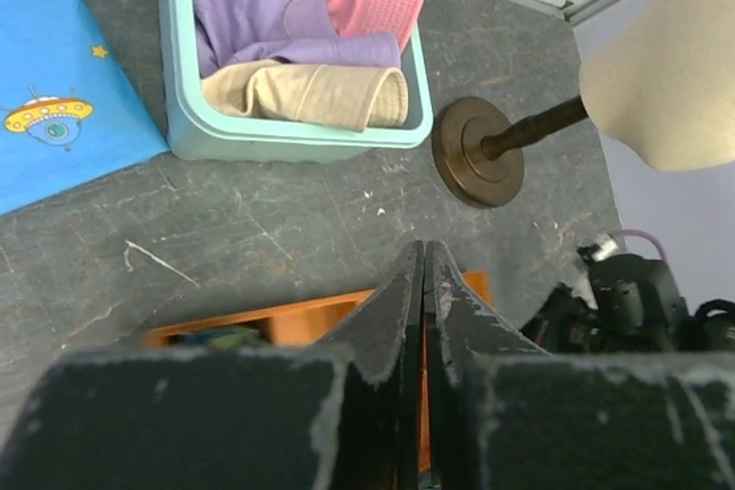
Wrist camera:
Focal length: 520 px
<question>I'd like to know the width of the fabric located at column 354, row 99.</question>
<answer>About 1.6 in.</answer>
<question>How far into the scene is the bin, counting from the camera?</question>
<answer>Its depth is about 13.8 in.</answer>
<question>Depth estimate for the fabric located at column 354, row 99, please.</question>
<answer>The depth is 14.5 in.</answer>
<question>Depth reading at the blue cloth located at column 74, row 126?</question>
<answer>I'd say 15.9 in.</answer>
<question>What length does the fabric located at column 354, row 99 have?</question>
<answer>That's around 6.3 in.</answer>
